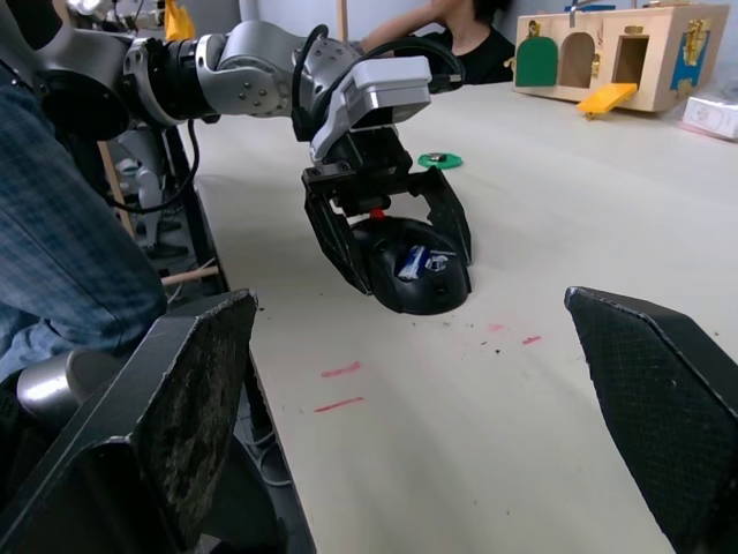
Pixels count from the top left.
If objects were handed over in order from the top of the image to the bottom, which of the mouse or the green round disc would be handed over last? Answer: The mouse
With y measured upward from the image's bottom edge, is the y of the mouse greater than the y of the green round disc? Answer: No
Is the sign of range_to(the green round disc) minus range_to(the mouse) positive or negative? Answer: Positive
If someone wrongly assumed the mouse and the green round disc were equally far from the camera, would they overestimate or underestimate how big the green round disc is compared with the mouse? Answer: Underestimate
